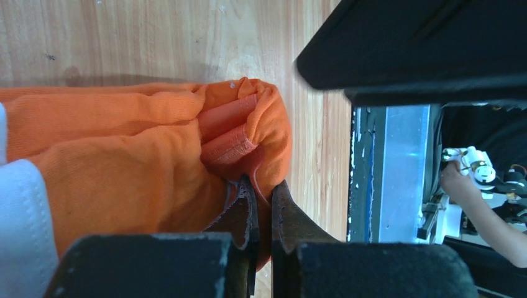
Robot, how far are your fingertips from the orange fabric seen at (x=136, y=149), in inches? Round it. 3 inches
